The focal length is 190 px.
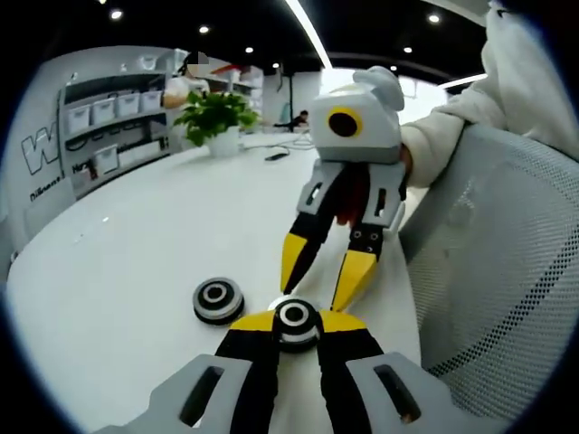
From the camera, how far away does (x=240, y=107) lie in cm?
64.6

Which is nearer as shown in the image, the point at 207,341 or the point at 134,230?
the point at 207,341

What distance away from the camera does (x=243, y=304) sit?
141mm

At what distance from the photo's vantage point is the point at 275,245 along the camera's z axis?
8.87 inches

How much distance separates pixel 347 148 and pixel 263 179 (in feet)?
1.051

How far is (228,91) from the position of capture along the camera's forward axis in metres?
2.794

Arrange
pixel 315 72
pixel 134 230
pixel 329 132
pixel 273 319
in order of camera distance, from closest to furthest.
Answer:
pixel 273 319
pixel 329 132
pixel 134 230
pixel 315 72

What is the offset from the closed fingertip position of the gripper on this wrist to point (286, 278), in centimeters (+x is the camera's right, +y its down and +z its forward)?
(-1.0, -1.4, 3.0)

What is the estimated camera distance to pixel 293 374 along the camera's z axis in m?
0.099

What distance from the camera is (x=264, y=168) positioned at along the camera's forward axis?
527 millimetres

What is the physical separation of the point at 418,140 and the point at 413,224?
0.116m

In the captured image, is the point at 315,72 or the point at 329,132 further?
the point at 315,72

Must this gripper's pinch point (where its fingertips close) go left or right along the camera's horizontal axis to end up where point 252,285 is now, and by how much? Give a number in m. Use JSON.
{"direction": "left", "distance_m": 0.043}

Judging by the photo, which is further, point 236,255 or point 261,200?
point 261,200

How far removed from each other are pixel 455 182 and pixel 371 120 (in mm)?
159

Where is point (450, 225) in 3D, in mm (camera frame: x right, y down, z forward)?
(188, 5, 176)

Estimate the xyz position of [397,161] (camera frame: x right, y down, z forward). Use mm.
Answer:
(89, -52, 144)

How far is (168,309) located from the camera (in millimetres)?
135

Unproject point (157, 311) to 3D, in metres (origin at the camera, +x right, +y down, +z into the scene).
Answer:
(-0.128, 0.084, 0.130)

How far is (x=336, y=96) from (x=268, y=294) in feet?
0.567

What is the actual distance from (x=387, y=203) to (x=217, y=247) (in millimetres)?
192

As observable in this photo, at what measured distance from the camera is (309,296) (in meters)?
0.161

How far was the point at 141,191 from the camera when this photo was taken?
428mm

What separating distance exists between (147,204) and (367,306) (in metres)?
0.459

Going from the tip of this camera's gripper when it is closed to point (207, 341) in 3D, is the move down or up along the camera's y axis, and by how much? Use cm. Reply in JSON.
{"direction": "down", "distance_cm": 3.4}

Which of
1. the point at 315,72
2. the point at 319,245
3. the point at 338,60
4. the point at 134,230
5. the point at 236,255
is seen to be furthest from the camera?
the point at 315,72

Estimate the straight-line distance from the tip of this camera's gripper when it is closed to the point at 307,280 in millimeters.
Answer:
62
